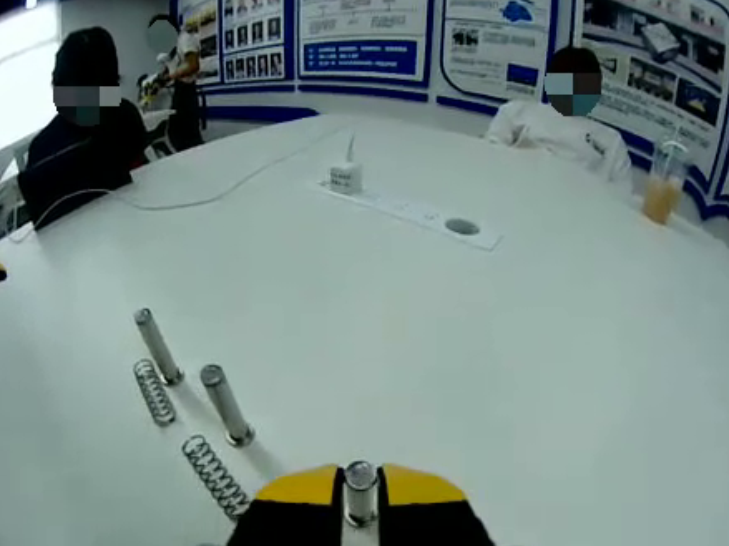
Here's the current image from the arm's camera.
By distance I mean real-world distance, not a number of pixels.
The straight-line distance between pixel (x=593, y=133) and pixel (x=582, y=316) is 100.8 centimetres.
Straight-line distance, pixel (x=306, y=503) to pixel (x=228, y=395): 9.0 centimetres.
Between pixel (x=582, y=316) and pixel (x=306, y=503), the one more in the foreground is pixel (x=306, y=503).
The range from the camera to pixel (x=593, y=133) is 92.3 centimetres.
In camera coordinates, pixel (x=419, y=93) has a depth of 207.8 centimetres.
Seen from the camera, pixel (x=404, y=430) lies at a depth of 18.3 centimetres.
